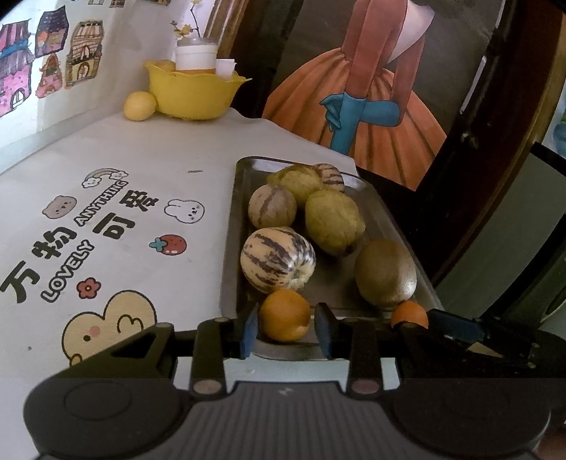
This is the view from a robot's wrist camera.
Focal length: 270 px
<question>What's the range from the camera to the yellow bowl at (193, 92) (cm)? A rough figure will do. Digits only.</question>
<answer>40</answer>
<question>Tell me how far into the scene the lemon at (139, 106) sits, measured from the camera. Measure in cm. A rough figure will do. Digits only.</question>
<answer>38</answer>
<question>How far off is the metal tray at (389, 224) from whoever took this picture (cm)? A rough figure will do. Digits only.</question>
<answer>32</answer>
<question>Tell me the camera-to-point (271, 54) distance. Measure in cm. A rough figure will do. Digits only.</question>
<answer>68</answer>
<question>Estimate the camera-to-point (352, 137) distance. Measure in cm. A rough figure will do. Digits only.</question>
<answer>81</answer>
